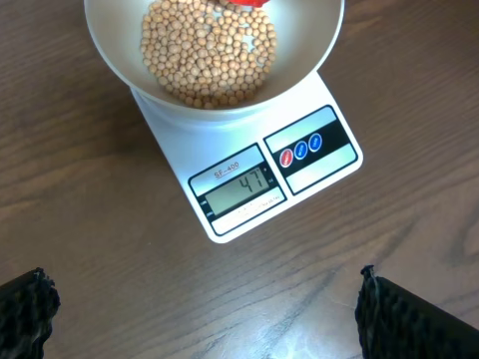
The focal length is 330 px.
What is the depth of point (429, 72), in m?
0.306
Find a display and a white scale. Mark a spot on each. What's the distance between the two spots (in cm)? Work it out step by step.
Display: at (249, 184), depth ≈ 27.2 cm
White scale: at (253, 164), depth ≈ 27.3 cm
Difference in the image plane ≈ 1.8 cm
Depth difference = 27.3 - 27.2 = 0.1 cm
Straight-line distance = √(difference in the image plane² + depth difference²) = √(1.8² + 0.1²) = 1.8 cm
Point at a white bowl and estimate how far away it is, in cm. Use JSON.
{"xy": [307, 19], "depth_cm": 23.6}
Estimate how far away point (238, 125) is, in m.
0.275
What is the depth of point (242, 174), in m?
0.272
